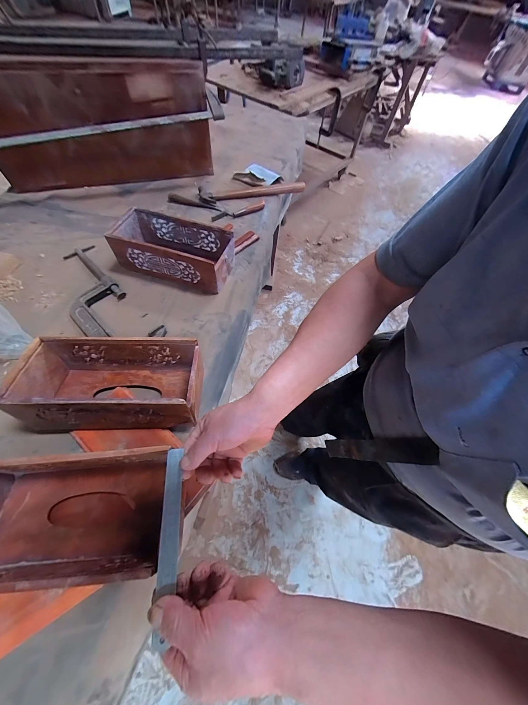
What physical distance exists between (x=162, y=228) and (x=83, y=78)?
0.419 m

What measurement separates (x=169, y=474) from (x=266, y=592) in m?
0.157

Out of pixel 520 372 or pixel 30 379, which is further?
pixel 30 379

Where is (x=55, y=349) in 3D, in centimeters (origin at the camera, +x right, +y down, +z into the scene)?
(-36.1, -0.4, 40.4)

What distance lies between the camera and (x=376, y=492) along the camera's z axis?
0.424 meters

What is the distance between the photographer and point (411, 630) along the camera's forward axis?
19.9 centimetres

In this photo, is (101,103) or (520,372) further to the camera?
(101,103)

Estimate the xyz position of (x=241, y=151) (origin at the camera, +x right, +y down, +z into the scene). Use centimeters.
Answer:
(-10.0, -84.6, 100.5)

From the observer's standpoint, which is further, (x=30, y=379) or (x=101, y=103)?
(x=101, y=103)

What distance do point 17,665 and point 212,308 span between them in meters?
0.581

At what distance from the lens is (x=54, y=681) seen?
0.272 m

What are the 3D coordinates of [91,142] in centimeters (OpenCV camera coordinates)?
(-46.7, -56.7, 63.9)

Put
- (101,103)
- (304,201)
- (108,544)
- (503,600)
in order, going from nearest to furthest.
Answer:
(108,544), (101,103), (503,600), (304,201)

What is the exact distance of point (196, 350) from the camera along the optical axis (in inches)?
16.23

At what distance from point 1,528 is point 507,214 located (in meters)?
0.653

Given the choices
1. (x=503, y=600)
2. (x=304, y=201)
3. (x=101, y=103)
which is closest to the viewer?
(x=101, y=103)

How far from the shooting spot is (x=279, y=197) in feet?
2.806

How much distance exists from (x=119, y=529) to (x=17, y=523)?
142mm

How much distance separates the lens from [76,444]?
1.303ft

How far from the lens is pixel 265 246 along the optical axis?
73.7cm

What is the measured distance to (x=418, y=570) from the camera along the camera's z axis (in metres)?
0.983

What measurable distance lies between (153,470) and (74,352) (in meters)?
0.254

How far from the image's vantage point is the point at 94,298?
541 millimetres
